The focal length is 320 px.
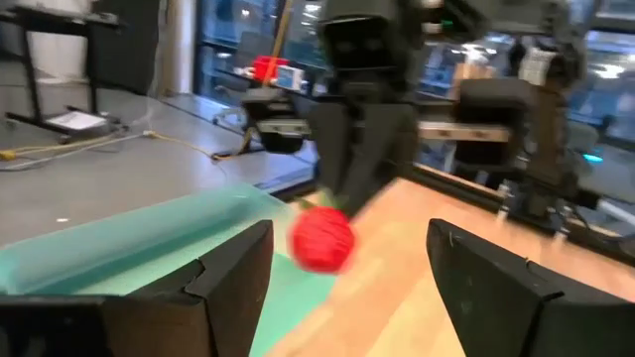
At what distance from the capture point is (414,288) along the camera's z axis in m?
0.403

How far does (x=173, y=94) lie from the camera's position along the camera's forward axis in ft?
14.975

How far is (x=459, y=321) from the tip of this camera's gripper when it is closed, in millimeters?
41

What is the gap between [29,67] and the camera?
103.17 inches

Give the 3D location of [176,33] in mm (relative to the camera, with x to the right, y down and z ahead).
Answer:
(-1925, -1990, 4249)

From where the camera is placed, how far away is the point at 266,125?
24.4cm

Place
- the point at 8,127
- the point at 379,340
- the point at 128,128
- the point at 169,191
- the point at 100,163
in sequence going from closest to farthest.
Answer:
the point at 379,340, the point at 169,191, the point at 100,163, the point at 8,127, the point at 128,128

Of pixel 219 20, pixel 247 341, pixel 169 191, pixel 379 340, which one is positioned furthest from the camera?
pixel 219 20

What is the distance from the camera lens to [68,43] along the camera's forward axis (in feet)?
11.554

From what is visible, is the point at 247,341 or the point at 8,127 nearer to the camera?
the point at 247,341

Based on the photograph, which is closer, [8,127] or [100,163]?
[100,163]

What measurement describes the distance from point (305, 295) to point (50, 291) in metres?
0.235

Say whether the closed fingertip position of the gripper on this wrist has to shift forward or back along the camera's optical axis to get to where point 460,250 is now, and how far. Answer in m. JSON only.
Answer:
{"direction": "back", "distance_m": 0.025}

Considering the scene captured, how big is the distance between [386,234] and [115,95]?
15.926 feet

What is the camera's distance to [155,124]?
3549 mm

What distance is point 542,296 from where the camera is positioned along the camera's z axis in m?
0.060

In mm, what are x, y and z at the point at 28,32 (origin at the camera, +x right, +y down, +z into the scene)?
(-2263, -1163, 2468)

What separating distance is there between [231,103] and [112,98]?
150.1cm

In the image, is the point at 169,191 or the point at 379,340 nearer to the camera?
the point at 379,340

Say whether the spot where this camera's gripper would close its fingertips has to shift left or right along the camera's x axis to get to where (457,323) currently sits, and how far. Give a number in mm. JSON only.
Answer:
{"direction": "right", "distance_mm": 27}

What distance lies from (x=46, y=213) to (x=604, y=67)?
4.358 metres

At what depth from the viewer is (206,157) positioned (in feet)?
9.795

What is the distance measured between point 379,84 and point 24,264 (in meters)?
0.310

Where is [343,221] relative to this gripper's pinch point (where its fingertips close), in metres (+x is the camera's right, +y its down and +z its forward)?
(0.001, -0.001, 0.042)

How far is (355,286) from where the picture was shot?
0.385 meters

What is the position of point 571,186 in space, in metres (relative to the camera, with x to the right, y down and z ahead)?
(0.482, 0.009, 0.612)

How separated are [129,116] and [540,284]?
4.262m
